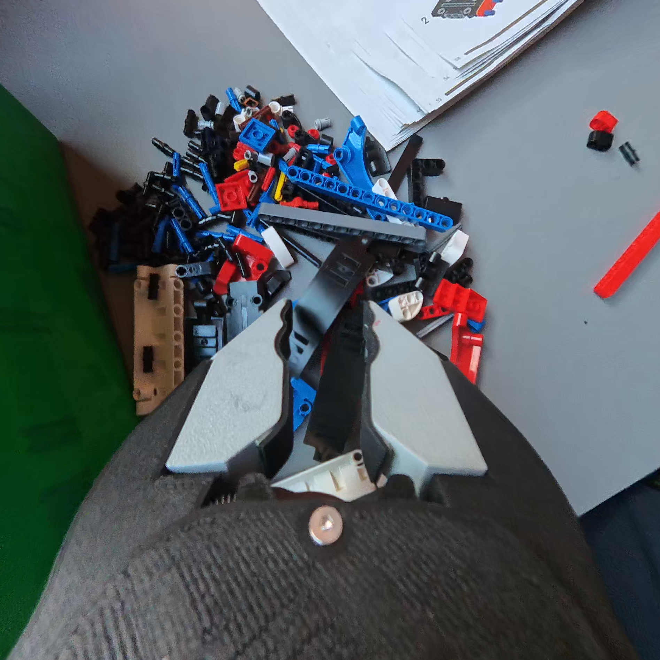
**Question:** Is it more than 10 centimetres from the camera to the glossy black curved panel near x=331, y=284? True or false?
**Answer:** True.

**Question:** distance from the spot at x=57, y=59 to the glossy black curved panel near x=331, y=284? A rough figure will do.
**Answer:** 24 centimetres.

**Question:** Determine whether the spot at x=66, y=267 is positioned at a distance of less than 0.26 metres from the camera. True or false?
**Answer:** True.

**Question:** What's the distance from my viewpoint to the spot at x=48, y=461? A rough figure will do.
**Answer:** 10 centimetres.

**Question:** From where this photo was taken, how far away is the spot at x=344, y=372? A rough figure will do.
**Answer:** 16 centimetres.

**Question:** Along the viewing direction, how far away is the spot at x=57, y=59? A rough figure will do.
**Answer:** 18 centimetres.

